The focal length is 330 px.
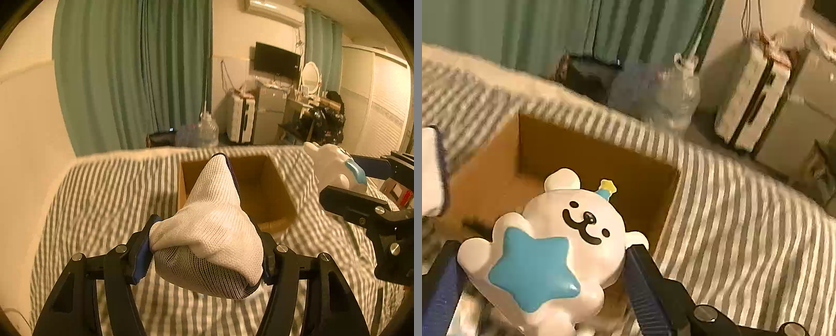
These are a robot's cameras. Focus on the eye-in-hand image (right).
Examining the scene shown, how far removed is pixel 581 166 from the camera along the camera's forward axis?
0.439 metres

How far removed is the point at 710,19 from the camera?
2071 mm

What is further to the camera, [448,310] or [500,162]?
[500,162]

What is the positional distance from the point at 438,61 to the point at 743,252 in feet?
2.766

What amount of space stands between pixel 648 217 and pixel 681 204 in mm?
60

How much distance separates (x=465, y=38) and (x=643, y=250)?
53.41 inches

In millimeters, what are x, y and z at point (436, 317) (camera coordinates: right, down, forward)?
(-50, 42, 70)

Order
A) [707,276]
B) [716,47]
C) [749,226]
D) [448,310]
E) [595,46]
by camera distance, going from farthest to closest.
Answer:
[595,46] → [716,47] → [749,226] → [707,276] → [448,310]

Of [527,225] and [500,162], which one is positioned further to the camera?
[500,162]

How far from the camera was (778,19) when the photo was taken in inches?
73.84

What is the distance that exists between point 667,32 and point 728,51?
0.467 m

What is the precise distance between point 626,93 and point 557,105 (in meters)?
1.454

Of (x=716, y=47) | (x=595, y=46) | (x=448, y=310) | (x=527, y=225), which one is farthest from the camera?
(x=595, y=46)

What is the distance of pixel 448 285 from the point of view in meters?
0.083

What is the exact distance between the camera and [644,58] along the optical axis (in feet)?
7.780

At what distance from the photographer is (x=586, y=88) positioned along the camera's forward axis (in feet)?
6.720

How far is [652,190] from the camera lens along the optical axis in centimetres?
43.1

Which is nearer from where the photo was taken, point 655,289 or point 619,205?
point 655,289

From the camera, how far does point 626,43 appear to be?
92.84 inches

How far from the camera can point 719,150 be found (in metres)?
2.026

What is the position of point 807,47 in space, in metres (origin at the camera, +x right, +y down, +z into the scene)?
(1.113, -0.686, 1.649)

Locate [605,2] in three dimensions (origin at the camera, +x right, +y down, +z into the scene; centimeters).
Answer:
(-11.5, -121.7, 219.0)

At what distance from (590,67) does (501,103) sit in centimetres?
181.1
